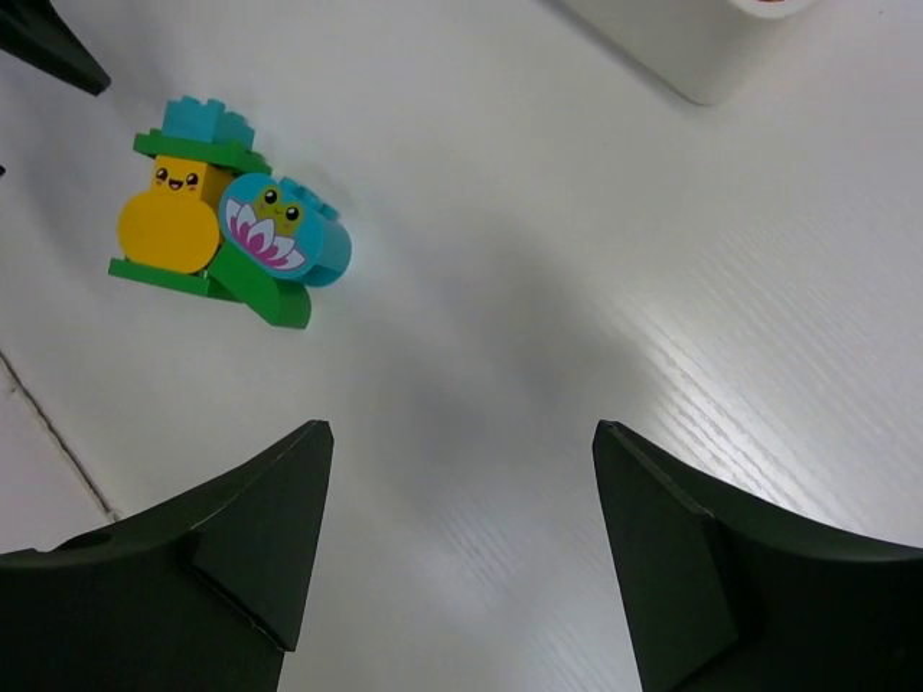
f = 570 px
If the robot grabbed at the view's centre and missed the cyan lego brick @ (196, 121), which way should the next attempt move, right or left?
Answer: left
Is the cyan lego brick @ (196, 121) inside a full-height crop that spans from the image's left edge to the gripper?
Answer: yes
